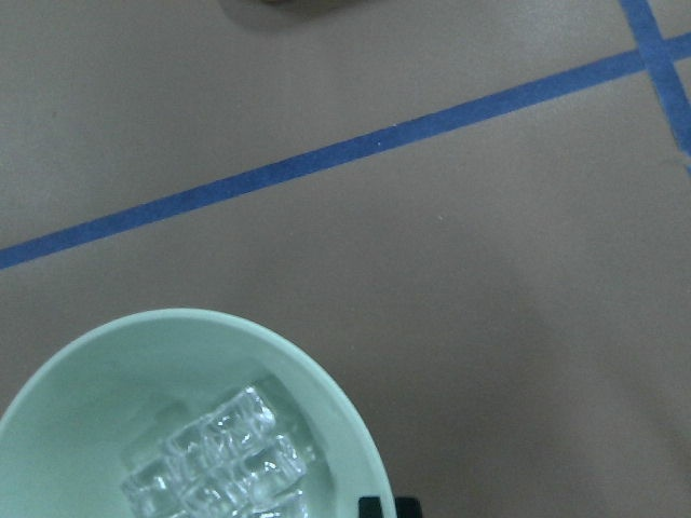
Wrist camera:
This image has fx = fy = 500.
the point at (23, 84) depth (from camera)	10 inches
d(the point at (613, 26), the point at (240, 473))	9 inches
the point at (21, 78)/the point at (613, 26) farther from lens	the point at (21, 78)
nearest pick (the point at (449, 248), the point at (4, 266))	the point at (449, 248)
